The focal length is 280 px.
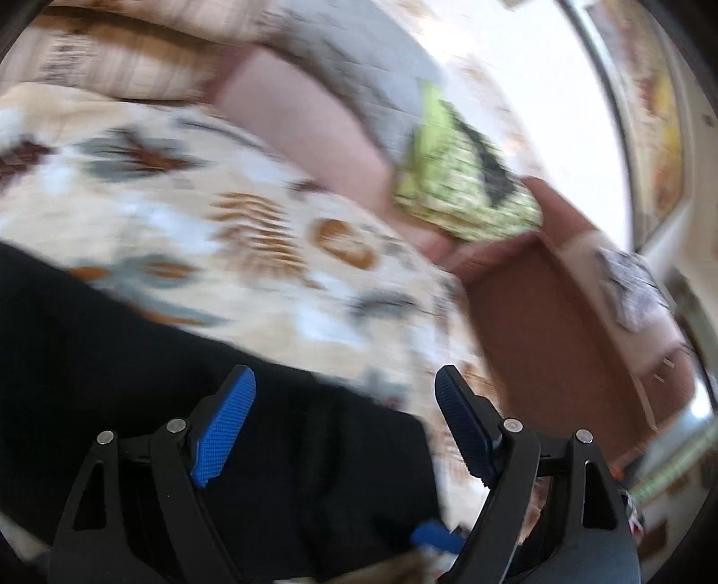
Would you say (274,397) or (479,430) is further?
(274,397)

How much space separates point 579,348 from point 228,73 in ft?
3.334

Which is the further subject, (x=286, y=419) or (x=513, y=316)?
(x=513, y=316)

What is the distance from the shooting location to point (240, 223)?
27.0 cm

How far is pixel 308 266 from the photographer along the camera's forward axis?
1.029 ft

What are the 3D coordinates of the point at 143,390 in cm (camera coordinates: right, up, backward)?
(-9.7, -4.7, -10.2)

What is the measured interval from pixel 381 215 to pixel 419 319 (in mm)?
308

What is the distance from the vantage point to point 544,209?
0.715 m

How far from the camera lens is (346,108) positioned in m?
0.495

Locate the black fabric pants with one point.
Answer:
(189, 404)

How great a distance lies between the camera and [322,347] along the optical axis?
0.253m

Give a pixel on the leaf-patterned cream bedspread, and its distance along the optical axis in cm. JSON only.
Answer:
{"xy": [234, 225], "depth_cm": 26.0}

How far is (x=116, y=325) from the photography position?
0.107 meters

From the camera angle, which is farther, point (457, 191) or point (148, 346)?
point (457, 191)

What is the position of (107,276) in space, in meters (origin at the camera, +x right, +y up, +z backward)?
(-0.150, 0.011, -0.126)

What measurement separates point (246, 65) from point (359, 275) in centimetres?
48.6

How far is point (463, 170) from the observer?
0.548m

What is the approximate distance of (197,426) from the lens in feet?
0.233

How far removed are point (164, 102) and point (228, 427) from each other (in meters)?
0.448
